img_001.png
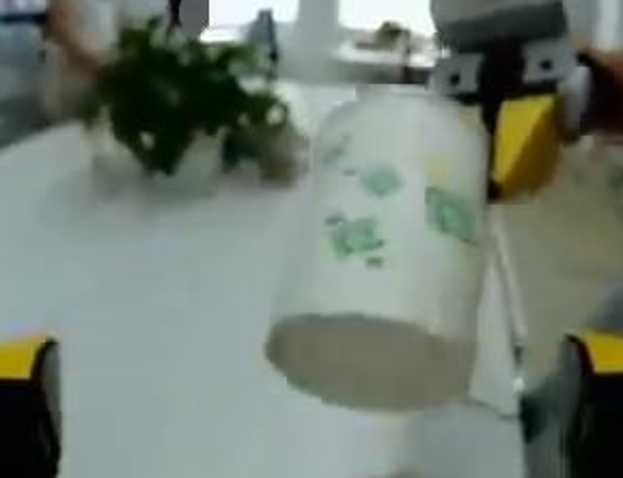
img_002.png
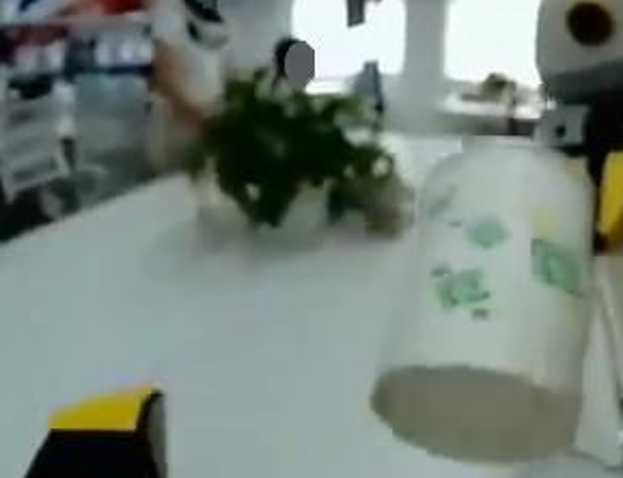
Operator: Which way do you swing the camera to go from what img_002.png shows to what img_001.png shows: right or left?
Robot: Right
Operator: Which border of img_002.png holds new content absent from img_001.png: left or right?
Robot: Left
